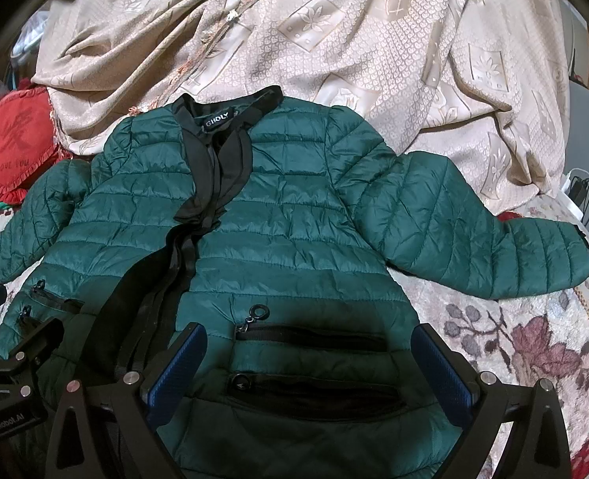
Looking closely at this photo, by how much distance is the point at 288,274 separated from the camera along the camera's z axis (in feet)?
0.669

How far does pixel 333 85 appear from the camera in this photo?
353 mm

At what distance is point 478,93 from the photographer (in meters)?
0.295

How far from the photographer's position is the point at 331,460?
86 mm

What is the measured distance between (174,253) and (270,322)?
123mm

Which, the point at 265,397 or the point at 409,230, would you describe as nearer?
the point at 265,397

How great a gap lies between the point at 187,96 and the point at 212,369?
384 millimetres

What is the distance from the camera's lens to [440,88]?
12.83 inches

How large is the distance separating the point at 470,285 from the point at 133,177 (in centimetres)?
49.1

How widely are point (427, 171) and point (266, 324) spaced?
26.2cm

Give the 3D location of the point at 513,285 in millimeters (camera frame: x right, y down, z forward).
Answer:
(298, 57, 226)

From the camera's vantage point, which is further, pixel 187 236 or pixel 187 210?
pixel 187 210

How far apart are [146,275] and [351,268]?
0.189m

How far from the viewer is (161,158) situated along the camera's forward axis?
316 mm

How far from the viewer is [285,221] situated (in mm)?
273

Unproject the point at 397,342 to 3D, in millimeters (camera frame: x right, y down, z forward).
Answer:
(77, 77, 160)

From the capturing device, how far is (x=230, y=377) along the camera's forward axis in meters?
0.125

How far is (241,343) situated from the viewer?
146mm

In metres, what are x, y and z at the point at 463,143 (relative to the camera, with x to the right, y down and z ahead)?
(0.286, -0.170, 0.322)

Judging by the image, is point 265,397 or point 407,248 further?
point 407,248

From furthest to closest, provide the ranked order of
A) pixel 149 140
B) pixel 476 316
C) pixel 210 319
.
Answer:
pixel 149 140, pixel 476 316, pixel 210 319

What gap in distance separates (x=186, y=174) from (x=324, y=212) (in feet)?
0.658

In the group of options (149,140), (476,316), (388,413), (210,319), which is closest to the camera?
(388,413)
